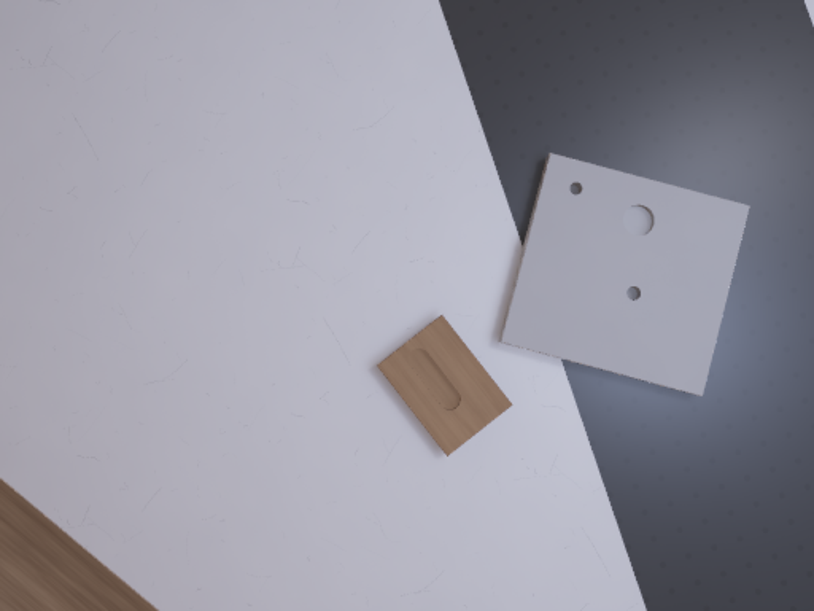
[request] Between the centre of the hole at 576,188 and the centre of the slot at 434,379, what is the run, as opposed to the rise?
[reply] around 5 inches
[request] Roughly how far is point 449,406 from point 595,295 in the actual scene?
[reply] around 4 inches
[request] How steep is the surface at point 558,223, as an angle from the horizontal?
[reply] around 0 deg
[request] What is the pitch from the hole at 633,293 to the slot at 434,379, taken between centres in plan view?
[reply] around 5 inches
